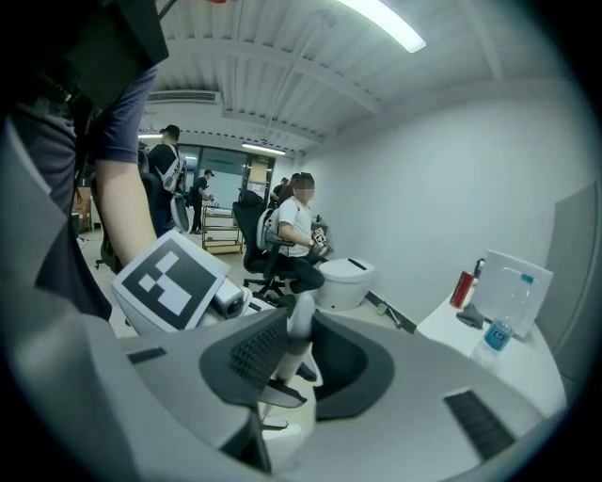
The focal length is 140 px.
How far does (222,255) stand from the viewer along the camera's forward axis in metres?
2.273

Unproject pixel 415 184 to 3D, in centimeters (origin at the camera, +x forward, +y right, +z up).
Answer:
(127.4, 128.9, 60.5)

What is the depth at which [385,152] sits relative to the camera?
1.643 metres

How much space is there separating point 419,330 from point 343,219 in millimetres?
2249

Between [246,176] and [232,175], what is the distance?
0.499 m

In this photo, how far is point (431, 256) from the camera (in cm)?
108.9

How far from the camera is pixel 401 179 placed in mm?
1439

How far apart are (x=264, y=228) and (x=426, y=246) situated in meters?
1.609

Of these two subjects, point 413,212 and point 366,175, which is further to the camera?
point 366,175

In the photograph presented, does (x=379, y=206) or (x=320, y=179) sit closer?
(x=379, y=206)

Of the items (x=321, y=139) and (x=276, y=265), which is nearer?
(x=276, y=265)

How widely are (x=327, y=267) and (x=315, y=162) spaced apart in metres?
3.199

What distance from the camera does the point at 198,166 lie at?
3.861 m

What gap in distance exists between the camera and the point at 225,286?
11.0cm

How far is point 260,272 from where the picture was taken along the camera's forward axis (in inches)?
51.91

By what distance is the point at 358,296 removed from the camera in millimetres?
1459

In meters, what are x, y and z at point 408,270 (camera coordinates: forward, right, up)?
(1.299, 1.177, -0.353)
